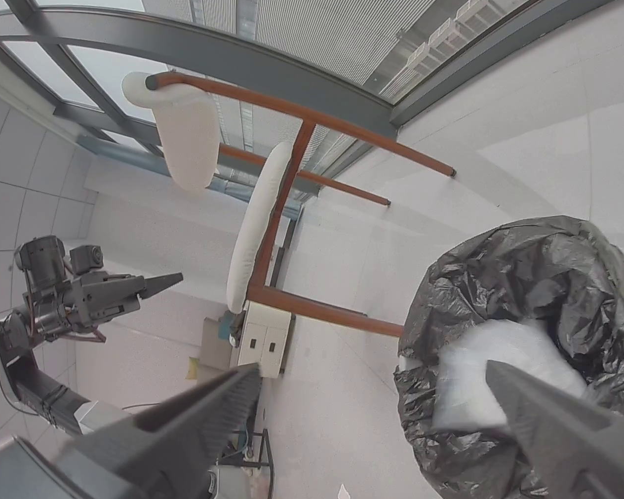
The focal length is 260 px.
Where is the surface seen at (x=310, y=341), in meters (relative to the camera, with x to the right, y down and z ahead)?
(-0.022, 0.523, 1.443)

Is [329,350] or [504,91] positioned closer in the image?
[504,91]

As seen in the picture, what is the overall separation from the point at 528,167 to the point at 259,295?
1.796 feet

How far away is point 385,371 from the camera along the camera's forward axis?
0.667m

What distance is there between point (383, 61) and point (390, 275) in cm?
72.1

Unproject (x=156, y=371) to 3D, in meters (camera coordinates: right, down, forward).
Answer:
(-2.370, 1.771, 3.445)

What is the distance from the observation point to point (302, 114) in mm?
491

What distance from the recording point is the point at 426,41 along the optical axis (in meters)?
0.554

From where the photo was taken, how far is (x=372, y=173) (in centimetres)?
112.8

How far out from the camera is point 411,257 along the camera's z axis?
67.5cm

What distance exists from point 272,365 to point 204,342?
1764mm

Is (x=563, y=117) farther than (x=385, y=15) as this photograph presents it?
No

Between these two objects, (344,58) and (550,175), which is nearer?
(550,175)

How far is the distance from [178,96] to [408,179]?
68.8 cm

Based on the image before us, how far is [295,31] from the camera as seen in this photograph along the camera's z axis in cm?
70.7

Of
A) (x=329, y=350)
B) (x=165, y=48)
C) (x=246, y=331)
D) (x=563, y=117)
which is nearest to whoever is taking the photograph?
(x=563, y=117)

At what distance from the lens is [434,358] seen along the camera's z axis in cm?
22.7

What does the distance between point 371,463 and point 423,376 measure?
1.998ft

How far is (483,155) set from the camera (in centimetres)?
47.4

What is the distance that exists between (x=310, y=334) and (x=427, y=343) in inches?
51.12

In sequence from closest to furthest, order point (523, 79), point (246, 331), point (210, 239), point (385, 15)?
point (523, 79), point (385, 15), point (246, 331), point (210, 239)

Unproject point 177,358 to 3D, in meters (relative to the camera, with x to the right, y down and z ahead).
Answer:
(-1.989, 1.541, 3.476)

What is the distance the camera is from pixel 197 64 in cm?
80.2
